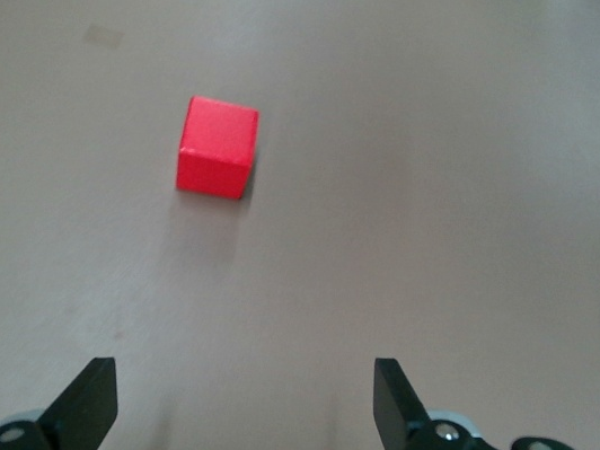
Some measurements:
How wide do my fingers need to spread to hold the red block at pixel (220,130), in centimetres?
4.8
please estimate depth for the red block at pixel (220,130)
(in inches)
11.6
